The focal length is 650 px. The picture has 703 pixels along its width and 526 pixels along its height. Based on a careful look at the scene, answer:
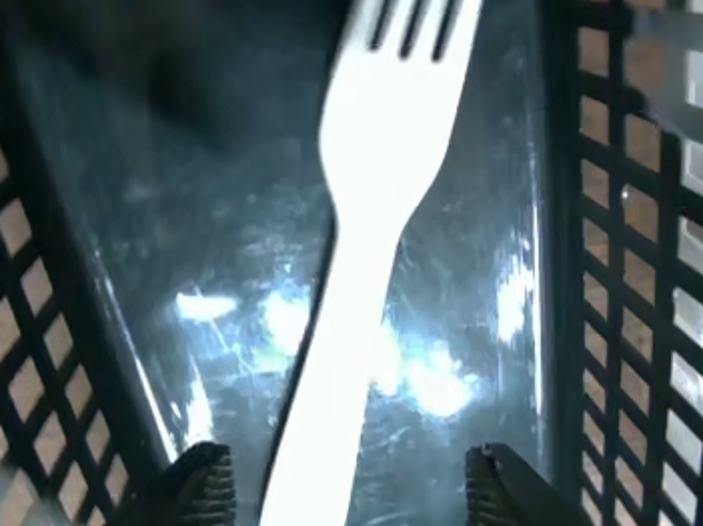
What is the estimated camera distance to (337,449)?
16.5cm

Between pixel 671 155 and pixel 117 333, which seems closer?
pixel 671 155

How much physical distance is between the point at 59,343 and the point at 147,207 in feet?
0.103

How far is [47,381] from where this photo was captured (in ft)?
0.381

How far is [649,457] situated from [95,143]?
12.2cm

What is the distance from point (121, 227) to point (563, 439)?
118 millimetres

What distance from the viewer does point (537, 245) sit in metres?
0.146

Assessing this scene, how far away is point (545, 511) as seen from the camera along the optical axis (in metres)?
0.072

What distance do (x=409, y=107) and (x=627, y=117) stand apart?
0.131ft

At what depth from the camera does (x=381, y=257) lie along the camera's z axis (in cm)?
14.2

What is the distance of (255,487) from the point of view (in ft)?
0.553

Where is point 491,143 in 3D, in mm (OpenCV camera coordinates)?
(29, -25, 134)

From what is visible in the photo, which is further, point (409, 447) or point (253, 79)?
point (409, 447)

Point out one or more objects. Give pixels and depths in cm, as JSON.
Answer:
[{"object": "white fork", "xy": [365, 229], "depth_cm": 13.8}]

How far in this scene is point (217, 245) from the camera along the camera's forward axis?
13.8 cm

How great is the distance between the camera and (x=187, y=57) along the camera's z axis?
120 millimetres

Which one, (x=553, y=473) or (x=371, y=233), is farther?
(x=553, y=473)

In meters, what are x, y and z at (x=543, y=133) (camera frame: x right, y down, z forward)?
(0.039, -0.027, 0.134)
